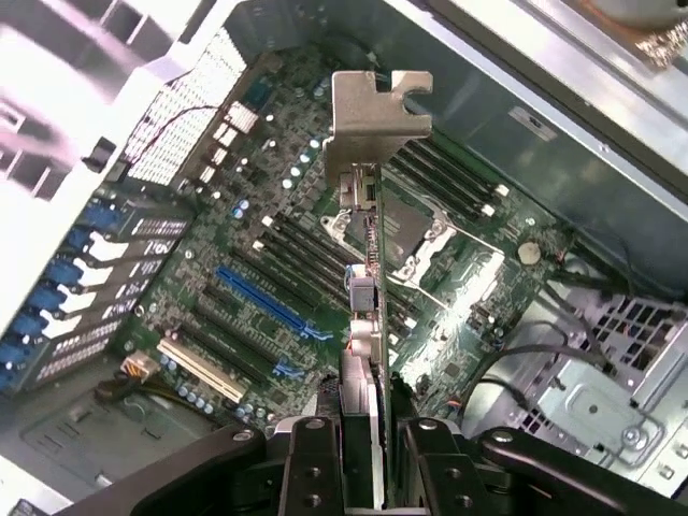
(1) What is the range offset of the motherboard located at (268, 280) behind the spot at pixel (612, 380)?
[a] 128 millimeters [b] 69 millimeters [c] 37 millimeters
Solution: b
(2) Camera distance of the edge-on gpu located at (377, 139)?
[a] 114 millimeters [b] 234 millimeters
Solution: a
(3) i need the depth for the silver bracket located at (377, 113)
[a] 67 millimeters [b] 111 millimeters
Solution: b
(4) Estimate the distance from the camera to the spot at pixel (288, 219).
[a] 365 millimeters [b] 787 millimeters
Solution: a
